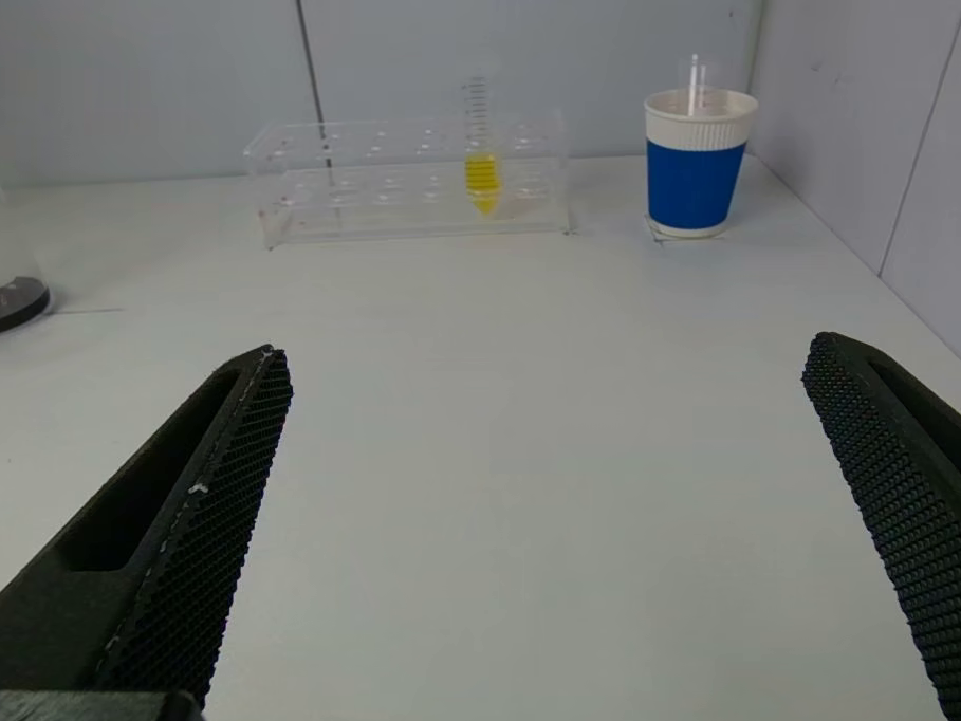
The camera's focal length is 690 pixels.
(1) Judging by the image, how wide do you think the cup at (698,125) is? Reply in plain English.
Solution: About 6.4cm across.
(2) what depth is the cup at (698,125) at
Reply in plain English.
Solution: It's about 45.3cm away.
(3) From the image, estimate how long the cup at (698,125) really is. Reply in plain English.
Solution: About 10.7cm, I think.
